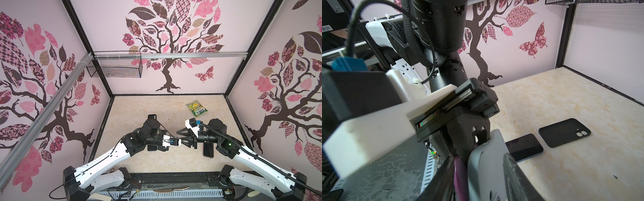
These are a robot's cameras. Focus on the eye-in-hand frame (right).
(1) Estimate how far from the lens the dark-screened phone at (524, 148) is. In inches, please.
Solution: 15
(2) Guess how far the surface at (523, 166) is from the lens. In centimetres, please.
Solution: 35
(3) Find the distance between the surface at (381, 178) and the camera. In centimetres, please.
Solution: 41
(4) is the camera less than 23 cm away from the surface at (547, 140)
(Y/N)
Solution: N
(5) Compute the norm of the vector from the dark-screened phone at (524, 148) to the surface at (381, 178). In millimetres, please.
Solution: 526
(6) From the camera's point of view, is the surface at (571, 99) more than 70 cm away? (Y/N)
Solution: N
